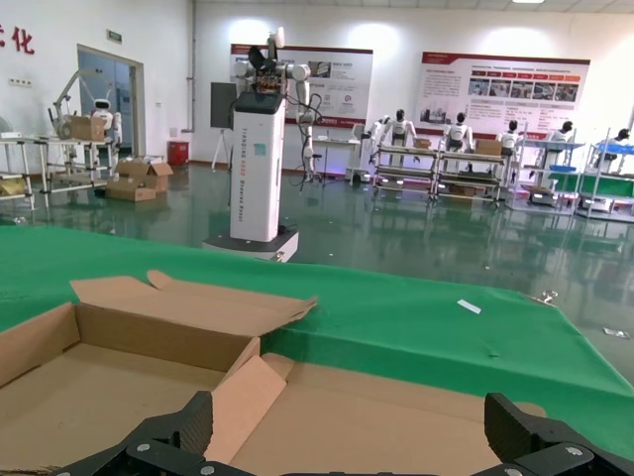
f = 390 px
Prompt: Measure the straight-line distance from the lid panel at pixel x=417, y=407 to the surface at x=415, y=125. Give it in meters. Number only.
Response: 6.25

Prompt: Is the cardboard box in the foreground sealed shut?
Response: No, it's open.

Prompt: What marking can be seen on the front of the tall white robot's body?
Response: It has vertical lettering running down its white front panel.

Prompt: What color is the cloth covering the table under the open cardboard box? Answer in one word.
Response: Green

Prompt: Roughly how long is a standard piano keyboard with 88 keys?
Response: About 1.2 metres (4 feet)

